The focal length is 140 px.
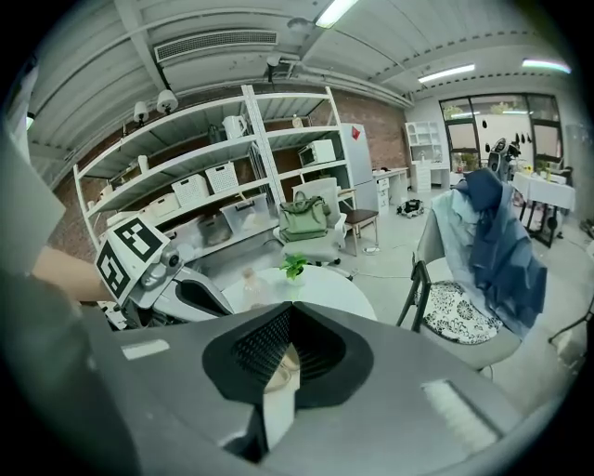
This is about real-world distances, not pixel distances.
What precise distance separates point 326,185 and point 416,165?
10.543ft

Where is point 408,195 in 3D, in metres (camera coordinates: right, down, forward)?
(2.697, -0.910, 2.734)

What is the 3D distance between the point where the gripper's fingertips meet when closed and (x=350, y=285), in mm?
279

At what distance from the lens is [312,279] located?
0.40m

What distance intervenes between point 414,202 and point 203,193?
9.815 feet

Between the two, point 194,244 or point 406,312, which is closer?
point 406,312

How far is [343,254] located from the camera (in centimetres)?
154.4

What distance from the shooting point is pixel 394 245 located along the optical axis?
1.39 m

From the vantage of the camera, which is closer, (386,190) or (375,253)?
(375,253)

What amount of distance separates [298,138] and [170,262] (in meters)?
1.81

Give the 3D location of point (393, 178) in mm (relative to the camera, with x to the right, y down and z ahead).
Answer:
(1867, -1067, 2254)

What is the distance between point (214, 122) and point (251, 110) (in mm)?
533

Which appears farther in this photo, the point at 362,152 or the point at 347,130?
the point at 362,152

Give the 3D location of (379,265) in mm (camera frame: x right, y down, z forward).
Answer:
(814, 302, 1224)

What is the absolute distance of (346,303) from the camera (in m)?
0.29

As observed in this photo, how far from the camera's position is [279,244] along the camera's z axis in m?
1.81

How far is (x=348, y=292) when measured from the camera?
315 mm

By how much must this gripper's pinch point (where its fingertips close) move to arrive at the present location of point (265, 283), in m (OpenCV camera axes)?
(-0.072, 0.081, 0.262)

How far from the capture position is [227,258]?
1.79 meters

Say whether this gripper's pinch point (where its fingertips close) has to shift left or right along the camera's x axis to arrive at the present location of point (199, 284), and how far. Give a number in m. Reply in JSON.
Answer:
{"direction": "left", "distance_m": 0.133}

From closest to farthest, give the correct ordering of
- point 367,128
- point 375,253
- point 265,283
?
point 265,283, point 375,253, point 367,128

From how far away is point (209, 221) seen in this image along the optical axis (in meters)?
1.10

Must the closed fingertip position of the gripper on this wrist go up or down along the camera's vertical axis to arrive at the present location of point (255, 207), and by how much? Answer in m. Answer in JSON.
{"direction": "up", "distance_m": 0.285}

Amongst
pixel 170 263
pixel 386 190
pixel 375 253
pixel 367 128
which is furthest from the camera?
pixel 367 128

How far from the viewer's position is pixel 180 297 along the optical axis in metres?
0.14

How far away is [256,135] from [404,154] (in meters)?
3.95

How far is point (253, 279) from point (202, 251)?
3.344 ft
